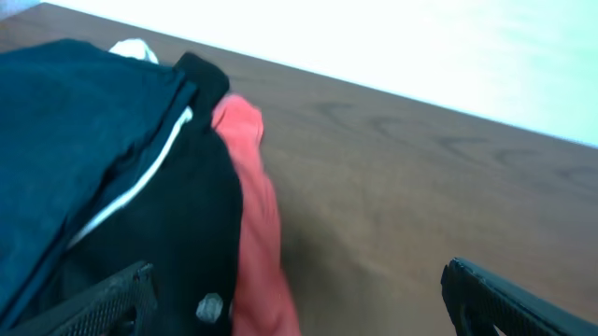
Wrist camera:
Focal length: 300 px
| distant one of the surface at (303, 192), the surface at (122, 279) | the surface at (303, 192) |
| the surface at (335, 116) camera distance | 47cm |
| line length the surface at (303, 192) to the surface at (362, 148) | 12cm |
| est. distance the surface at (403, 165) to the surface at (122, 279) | 39cm |
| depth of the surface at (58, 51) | 39cm |
